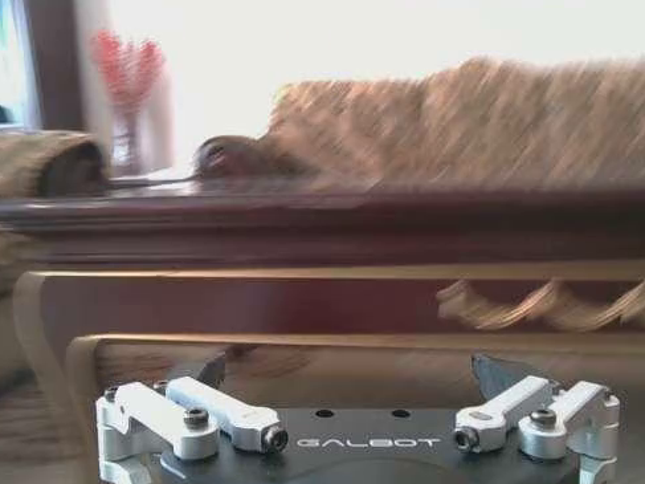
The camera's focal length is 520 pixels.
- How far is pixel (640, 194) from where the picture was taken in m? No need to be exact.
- around 0.6 m
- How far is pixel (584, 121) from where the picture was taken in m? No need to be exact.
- around 2.2 m
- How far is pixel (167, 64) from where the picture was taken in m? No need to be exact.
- around 2.9 m
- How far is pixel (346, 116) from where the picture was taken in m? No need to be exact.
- around 2.4 m
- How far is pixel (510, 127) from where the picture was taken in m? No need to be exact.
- around 2.3 m
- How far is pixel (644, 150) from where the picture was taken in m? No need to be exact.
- around 2.2 m
